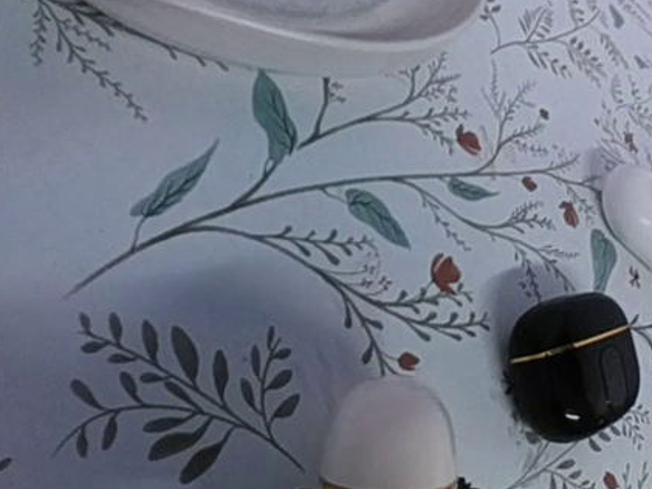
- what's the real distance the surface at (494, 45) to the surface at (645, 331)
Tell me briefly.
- Straight-line distance, the surface at (494, 45) to the surface at (645, 331): 0.141 m.
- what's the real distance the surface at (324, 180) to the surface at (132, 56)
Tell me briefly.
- Straight-line distance, the surface at (324, 180) to the surface at (132, 56): 0.061 m.
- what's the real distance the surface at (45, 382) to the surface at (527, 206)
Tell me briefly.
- Straight-line distance, the surface at (45, 382) to the surface at (527, 206): 0.160 m.
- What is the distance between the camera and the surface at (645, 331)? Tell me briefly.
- Relative to the camera, the surface at (645, 331) sits at a depth of 0.196 m.
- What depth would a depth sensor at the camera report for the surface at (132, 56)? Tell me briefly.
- The range from the camera to the surface at (132, 56) is 0.124 m.
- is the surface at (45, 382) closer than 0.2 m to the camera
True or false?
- True
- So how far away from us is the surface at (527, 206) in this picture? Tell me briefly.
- The surface at (527, 206) is at a depth of 0.180 m.
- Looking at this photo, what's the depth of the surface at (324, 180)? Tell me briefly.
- In camera coordinates, the surface at (324, 180) has a depth of 0.140 m.
